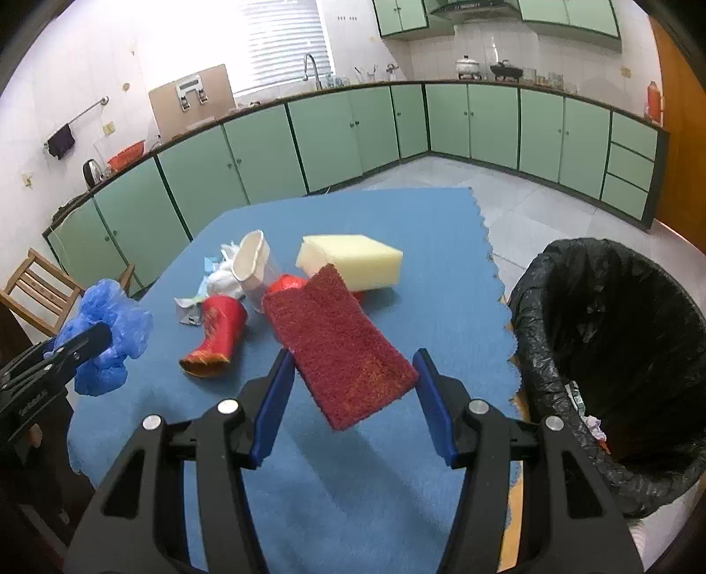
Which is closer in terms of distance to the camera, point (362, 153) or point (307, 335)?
point (307, 335)

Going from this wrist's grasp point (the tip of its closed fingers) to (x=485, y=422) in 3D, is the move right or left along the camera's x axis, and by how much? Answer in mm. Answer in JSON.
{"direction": "right", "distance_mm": 37}

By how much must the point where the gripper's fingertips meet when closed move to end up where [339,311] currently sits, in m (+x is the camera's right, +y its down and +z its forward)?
(-0.009, -0.026, 0.004)

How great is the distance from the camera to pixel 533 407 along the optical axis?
0.515 feet

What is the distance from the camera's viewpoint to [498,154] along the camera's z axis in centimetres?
173.3

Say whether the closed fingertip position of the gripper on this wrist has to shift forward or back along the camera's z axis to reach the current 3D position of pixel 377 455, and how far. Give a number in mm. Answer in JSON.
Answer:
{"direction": "forward", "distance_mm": 32}

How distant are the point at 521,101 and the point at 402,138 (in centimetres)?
106.7

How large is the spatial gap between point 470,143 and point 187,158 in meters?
2.095

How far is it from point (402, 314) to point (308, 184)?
1.708 m

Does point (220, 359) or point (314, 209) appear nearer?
point (220, 359)

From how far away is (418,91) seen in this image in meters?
1.858

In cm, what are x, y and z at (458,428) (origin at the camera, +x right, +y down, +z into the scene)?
(3.1, 4.1, 6.9)

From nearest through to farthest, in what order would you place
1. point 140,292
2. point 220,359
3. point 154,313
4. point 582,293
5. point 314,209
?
point 220,359, point 582,293, point 154,313, point 314,209, point 140,292

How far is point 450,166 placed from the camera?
6.552 feet

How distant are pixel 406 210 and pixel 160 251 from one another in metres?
1.529

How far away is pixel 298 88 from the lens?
5.543 feet

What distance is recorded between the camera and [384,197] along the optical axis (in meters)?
0.470

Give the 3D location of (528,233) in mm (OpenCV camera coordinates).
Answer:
(875, -279, 1144)

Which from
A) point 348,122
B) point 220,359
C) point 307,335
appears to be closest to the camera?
point 307,335

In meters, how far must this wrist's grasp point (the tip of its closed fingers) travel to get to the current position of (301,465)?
0.104

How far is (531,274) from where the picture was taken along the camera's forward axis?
0.240 metres

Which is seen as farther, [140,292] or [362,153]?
[362,153]

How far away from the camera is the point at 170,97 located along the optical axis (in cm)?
103.8

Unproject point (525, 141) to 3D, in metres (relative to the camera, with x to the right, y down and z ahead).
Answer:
(1.250, -1.085, 1.474)

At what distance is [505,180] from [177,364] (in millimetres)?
2128

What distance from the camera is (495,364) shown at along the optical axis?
0.194m

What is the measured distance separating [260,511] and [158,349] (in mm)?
246
